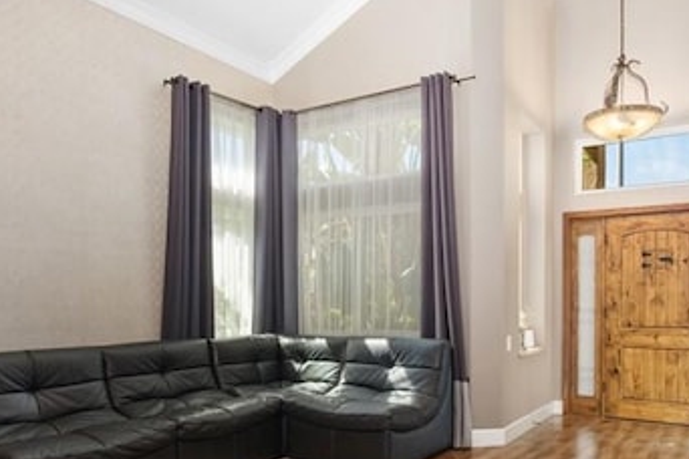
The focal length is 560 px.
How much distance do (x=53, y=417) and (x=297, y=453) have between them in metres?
1.62

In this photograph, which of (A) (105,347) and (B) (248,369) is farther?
(B) (248,369)

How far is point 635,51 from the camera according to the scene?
555 centimetres

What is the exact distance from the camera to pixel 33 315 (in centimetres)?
401

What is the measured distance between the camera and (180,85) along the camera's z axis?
4.95 m

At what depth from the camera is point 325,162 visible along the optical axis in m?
5.56

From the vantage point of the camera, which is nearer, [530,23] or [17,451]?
[17,451]

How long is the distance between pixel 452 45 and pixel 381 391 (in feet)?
9.69

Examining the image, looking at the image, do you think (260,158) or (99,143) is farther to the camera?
(260,158)

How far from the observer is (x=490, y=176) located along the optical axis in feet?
15.2

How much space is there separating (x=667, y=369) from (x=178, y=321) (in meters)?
4.53

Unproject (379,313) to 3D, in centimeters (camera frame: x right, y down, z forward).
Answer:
(33, 77, 502)

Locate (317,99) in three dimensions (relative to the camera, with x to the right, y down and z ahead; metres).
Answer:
(-0.24, -1.23, 5.69)

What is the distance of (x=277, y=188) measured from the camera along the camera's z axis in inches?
223

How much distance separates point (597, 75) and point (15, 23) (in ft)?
16.5

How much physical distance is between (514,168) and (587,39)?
1.98 metres

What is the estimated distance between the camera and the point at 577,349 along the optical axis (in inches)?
219

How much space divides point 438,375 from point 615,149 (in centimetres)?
309

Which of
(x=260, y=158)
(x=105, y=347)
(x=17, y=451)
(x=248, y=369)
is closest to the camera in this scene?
(x=17, y=451)

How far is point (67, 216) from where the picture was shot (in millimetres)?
4273

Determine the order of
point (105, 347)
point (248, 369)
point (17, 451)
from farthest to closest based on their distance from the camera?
point (248, 369) > point (105, 347) > point (17, 451)

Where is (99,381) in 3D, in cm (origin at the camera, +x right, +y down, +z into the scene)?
(-164, 104, 385)

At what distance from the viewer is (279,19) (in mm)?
5495
